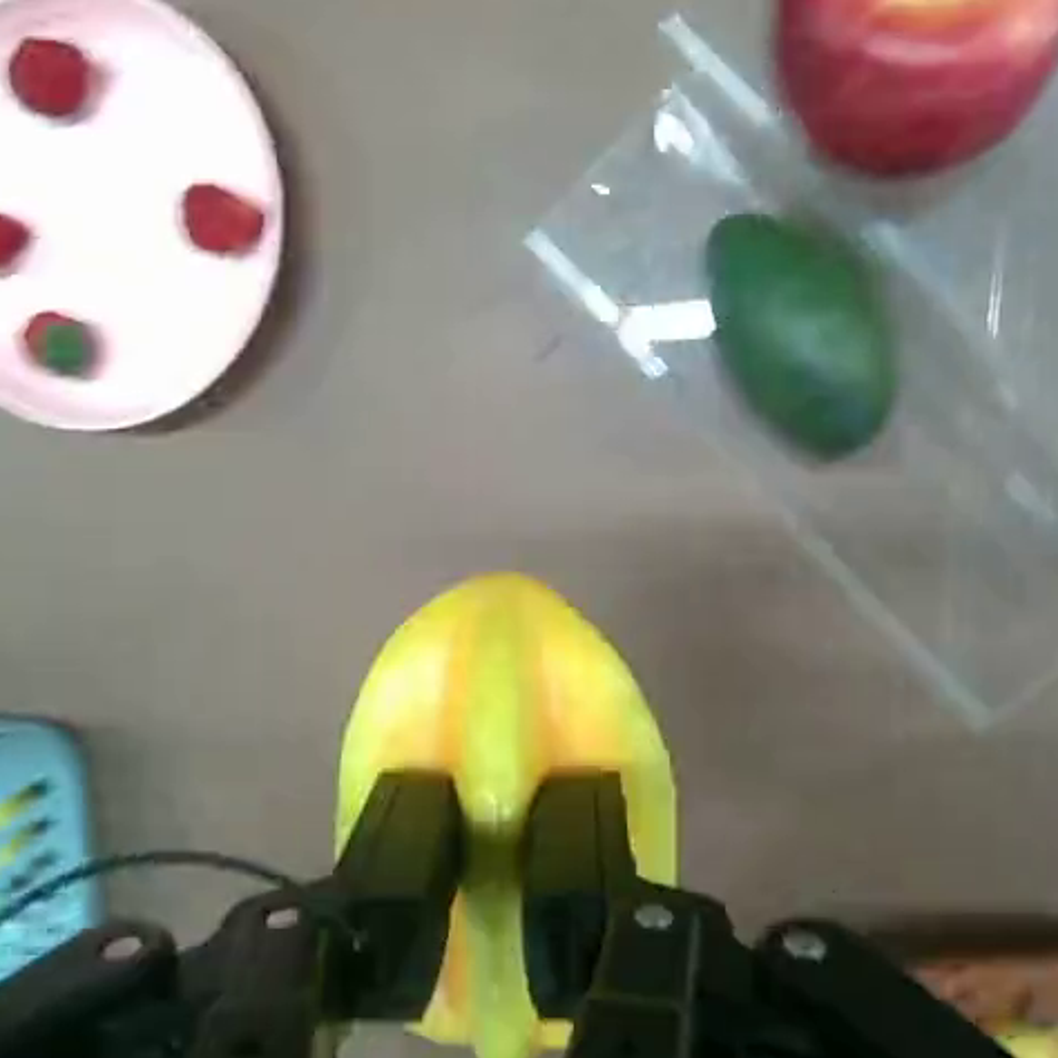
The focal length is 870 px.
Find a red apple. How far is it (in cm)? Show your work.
Location: (900, 88)
Edge pixels: (780, 88), (1043, 88)
Span in the image = 1043 − 780 = 263 px
Physical span ≈ 6.7 cm
Depth = focal length × physical span / span in the image = 870 × 6.7 / 263 = 22.2 cm
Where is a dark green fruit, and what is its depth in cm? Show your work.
Location: (802, 324)
Edge pixels: (782, 220), (823, 458)
Span in the image = √((823 − 782)² + (458 − 220)²) = 242 px
Physical span ≈ 8.7 cm
Depth = focal length × physical span / span in the image = 870 × 8.7 / 242 = 31.3 cm
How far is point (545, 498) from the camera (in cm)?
40.9
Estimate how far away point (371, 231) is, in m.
0.400
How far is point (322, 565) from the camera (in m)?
0.432
